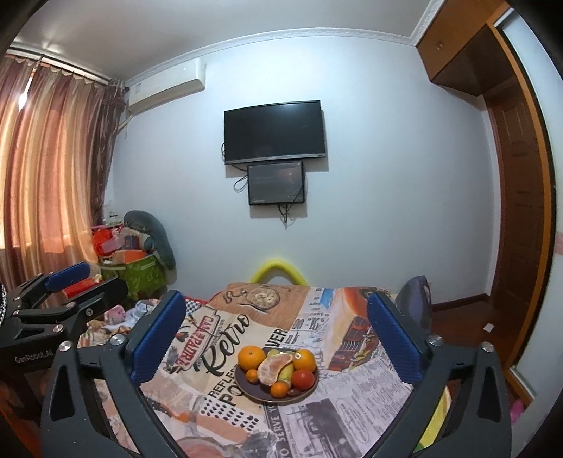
(1) How far away does pixel x=231, y=249 sit from the point where this was shot?
Solution: approx. 1.66m
(2) i need the depth for pixel x=329, y=118
Solution: approx. 1.41m
(3) What depth does the camera see pixel x=264, y=292 at?
Solution: approx. 0.85m
(4) distance camera pixel x=286, y=179
Solution: approx. 1.45m
(5) Not the pixel distance, the real one: how far is pixel x=286, y=179 from pixel x=280, y=167?
Solution: approx. 0.09m
(6) Distance between pixel x=326, y=248 and pixel x=231, y=249 please
Solution: approx. 0.71m
